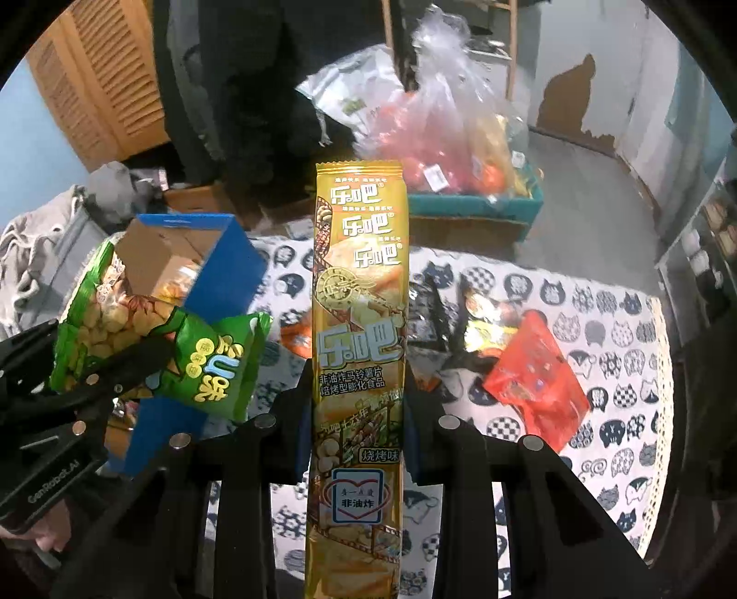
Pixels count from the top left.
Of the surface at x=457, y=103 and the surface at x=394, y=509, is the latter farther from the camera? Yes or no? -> no
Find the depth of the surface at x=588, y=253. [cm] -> It's about 75 cm away.
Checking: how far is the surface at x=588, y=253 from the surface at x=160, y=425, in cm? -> The distance is about 119 cm.
